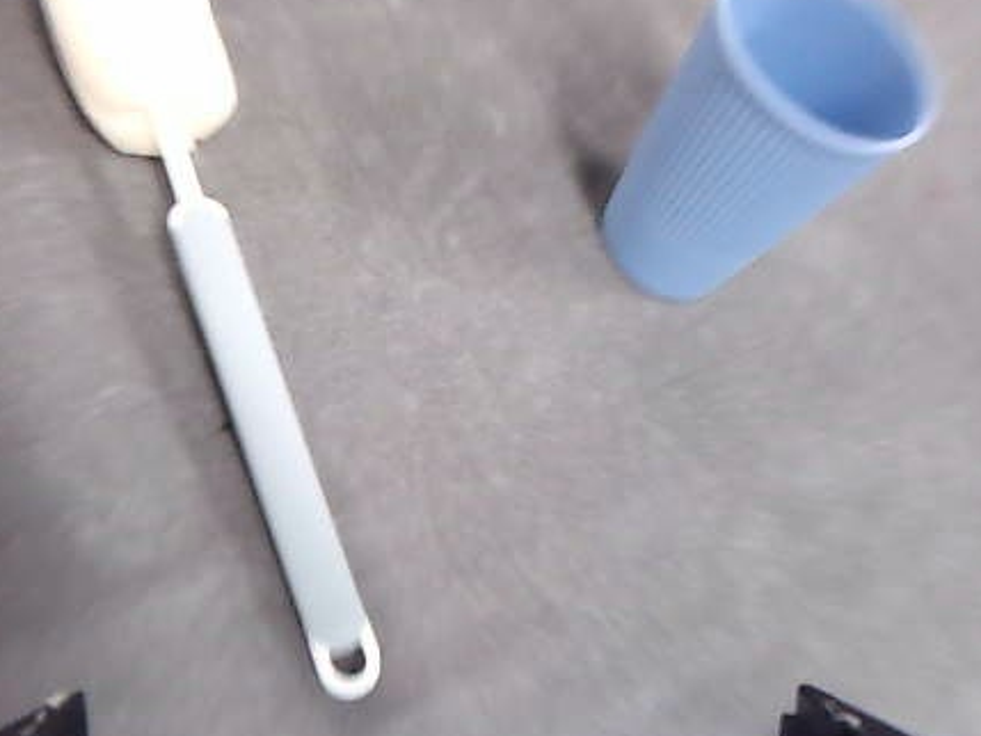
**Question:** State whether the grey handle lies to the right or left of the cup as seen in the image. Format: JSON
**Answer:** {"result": "left"}

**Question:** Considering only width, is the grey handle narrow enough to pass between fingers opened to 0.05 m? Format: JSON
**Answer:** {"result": true}

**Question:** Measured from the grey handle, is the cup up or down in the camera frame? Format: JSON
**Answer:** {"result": "up"}

